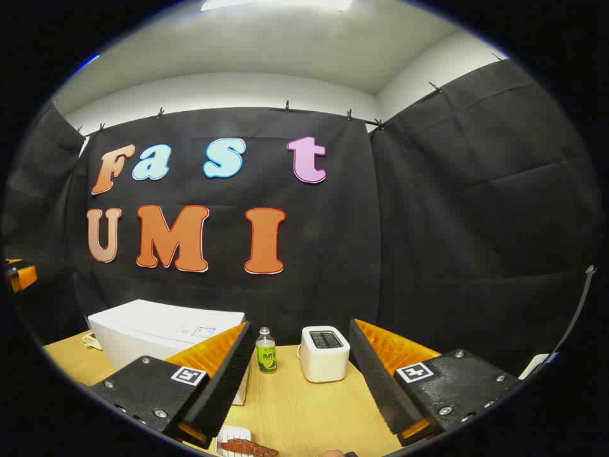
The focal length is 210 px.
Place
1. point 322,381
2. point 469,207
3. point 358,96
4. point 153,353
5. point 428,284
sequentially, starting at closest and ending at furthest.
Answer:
point 153,353, point 322,381, point 469,207, point 428,284, point 358,96

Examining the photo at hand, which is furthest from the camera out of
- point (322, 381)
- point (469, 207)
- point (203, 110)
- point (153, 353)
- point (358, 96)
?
point (358, 96)

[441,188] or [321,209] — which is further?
[321,209]

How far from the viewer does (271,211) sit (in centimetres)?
85.5

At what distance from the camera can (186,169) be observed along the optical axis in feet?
2.575

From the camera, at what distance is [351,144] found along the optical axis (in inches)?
41.00

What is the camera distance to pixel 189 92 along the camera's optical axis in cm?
91.5

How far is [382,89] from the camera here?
1.775 metres

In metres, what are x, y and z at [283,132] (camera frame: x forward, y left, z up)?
(0.929, 0.105, 0.552)

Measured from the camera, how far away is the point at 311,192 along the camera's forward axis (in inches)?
36.51

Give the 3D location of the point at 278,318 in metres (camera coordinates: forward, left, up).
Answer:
(0.793, 0.111, -0.438)

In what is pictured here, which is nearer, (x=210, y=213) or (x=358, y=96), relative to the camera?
(x=210, y=213)

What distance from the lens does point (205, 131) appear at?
2.749 ft

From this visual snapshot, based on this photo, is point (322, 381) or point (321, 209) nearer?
point (322, 381)

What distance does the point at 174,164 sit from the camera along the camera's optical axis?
77.5cm

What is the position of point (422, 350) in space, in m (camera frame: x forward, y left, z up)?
(0.086, -0.072, -0.082)

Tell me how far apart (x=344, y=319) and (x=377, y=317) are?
0.193 meters

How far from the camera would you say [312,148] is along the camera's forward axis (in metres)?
0.953

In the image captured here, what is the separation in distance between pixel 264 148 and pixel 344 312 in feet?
3.108

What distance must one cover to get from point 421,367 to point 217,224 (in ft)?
2.761

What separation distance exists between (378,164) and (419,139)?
0.328 metres

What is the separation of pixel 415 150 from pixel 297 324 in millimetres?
1089

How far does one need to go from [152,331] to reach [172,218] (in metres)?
0.566
